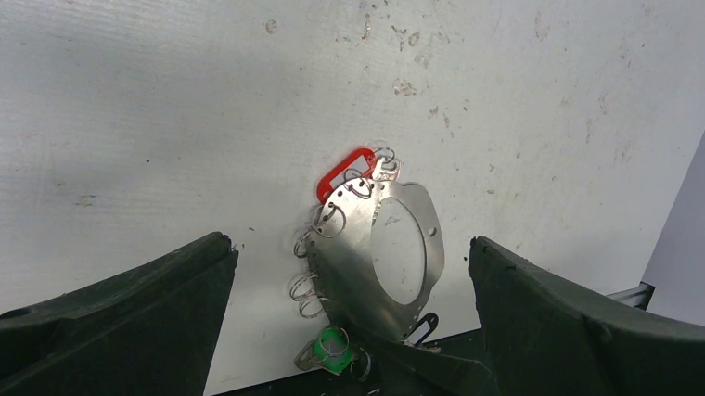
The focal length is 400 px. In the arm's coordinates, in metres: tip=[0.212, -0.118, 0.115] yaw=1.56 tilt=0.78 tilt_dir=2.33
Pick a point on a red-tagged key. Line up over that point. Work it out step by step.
Red-tagged key: at (355, 167)
Where the gripper would land: (248, 169)
Offset right in the picture ≈ 0.072 m
Offset up in the picture ≈ -0.011 m
Picture right, in the arm's axes = (cos(yaw), sin(yaw)) = (cos(1.56), sin(1.56)) = (0.011, 1.000)
Picture up, in the arm's axes = (-sin(yaw), cos(yaw)) = (-1.000, 0.011)
Move = offset right × picture right + offset up × picture up = 0.072 × (0.011, 1.000) + (-0.011) × (-1.000, 0.011) = (0.012, 0.072) m
Target = tip + move = (0.212, -0.118) + (0.012, 0.072) = (0.224, -0.046) m
Distance to move = √(0.012² + 0.072²) = 0.073 m
Lined up to begin with (within 0.02 m)? 0.073 ≥ 0.02, so no
